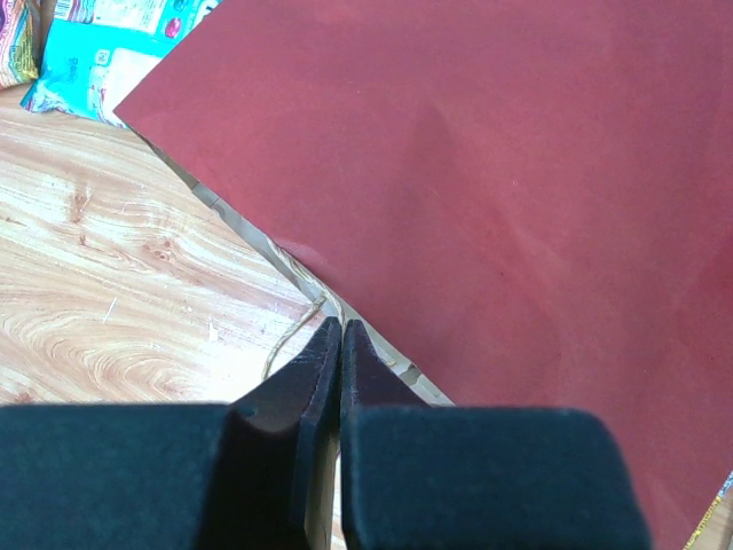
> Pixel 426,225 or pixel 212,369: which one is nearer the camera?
pixel 426,225
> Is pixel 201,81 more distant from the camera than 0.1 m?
Yes.
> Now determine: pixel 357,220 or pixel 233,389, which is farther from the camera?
pixel 233,389
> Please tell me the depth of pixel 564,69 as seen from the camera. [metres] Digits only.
0.179
